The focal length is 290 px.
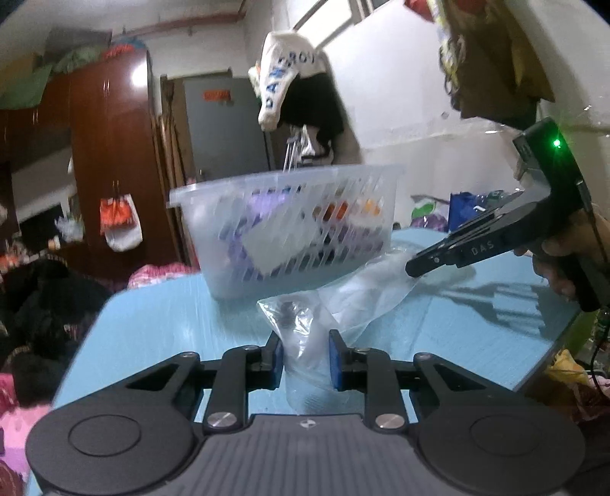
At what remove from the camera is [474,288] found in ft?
0.891

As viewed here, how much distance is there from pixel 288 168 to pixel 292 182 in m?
1.860

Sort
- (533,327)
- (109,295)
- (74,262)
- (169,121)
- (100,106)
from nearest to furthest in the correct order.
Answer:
(533,327), (109,295), (100,106), (74,262), (169,121)

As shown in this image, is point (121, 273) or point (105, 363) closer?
point (105, 363)

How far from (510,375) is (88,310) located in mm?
1320

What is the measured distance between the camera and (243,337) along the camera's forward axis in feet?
0.790

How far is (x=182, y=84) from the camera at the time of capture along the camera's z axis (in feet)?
7.242

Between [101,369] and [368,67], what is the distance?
4.836 feet

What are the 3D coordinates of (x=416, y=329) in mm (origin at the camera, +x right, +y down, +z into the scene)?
(93, 48, 222)

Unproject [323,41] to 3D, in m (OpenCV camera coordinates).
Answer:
(0.109, -1.381, 1.288)

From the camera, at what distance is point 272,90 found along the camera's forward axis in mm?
1168

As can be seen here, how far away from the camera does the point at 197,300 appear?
32.7 cm

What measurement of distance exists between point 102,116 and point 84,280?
1.633m

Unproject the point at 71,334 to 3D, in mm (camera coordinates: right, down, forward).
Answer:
(-841, 225, 751)

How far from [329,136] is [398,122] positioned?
48.3 centimetres

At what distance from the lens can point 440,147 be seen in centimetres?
91.1

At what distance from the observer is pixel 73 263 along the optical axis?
6.271 ft

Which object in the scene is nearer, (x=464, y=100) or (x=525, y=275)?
(x=525, y=275)

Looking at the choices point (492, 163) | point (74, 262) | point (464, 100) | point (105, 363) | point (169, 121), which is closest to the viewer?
point (105, 363)

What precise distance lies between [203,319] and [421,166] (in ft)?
3.490

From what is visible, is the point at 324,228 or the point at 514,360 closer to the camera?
the point at 514,360

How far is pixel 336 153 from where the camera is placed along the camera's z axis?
1.564 meters

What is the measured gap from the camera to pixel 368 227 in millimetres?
337
